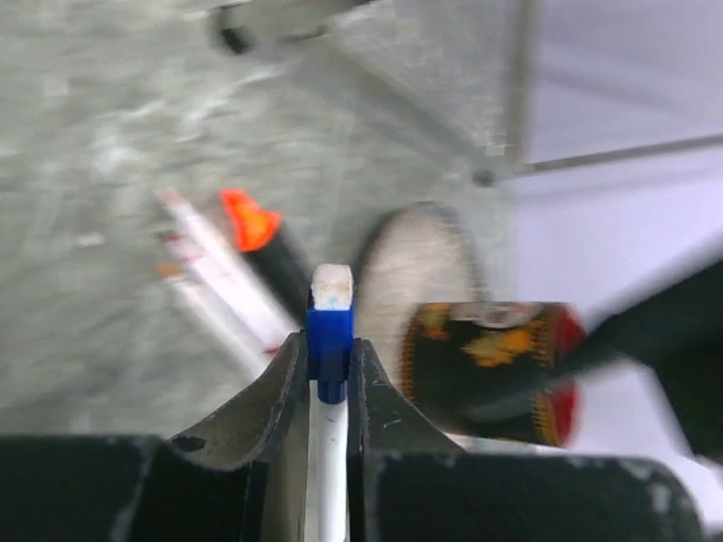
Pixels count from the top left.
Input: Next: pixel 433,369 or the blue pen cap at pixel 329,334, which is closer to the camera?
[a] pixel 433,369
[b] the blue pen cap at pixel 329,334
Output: b
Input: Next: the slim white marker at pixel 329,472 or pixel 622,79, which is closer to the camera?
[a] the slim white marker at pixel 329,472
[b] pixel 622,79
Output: a
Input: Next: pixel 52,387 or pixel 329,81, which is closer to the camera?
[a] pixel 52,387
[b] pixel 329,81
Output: a
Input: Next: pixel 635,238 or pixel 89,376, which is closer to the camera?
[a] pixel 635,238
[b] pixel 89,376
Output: b
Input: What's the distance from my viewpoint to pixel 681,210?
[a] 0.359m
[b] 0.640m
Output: b
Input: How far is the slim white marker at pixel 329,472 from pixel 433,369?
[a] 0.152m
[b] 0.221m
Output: b
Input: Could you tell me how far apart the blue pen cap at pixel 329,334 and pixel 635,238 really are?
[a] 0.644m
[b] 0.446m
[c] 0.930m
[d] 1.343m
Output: a
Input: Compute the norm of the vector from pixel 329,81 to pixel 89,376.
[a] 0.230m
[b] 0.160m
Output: a
